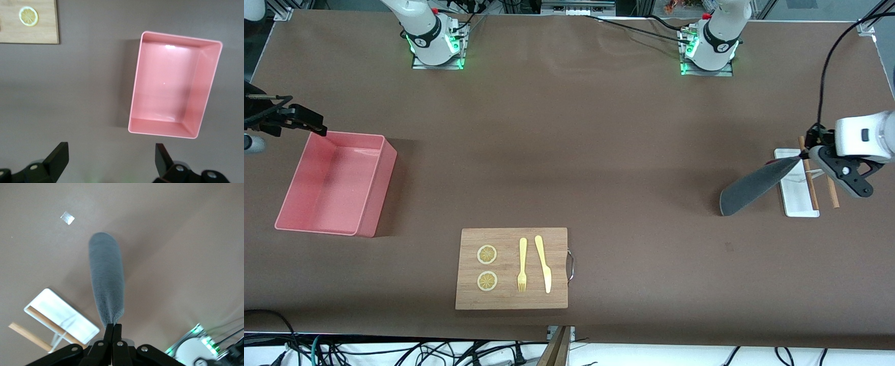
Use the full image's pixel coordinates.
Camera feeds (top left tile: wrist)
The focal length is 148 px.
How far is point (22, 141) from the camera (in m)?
0.603
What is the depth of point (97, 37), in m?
0.512
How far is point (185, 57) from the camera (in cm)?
53.3
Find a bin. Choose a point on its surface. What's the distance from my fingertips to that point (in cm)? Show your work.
Where the fingertips would meet: at (113, 145), depth ≈ 16.4 cm
Bin: at (173, 85), depth ≈ 55.7 cm
Forward = object depth - fingertip depth = 55.7 - 16.4 = 39.3 cm
Right of the fingertips ≈ 20.2 cm
Down from the fingertips ≈ -8.4 cm
Total distance = sqrt(forward^2 + right^2 + down^2) = sqrt(39.3^2 + 20.2^2 + (-8.4)^2) = 45.0 cm
